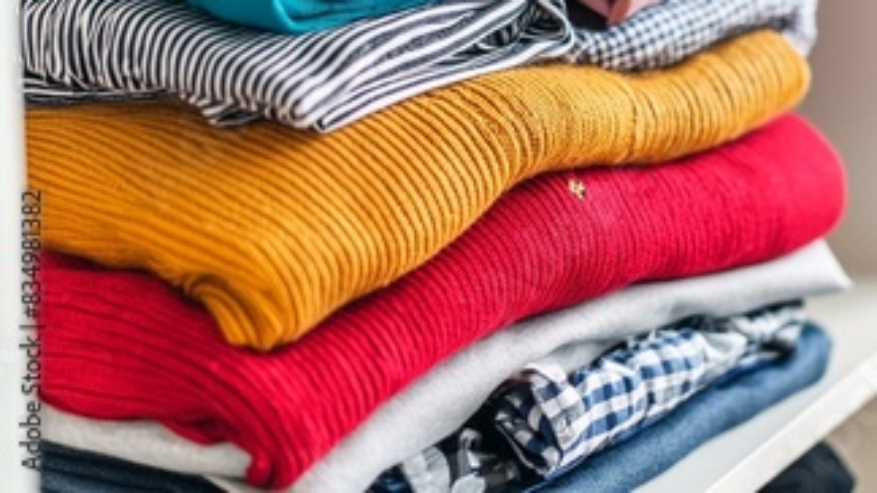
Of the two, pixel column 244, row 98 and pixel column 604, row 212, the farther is pixel column 604, row 212.
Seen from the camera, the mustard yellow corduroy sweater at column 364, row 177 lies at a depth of 122 centimetres.
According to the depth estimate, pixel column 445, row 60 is 130 centimetres from the camera.
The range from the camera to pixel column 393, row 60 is 125 centimetres.
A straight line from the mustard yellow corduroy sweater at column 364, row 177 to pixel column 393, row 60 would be 6 centimetres long.
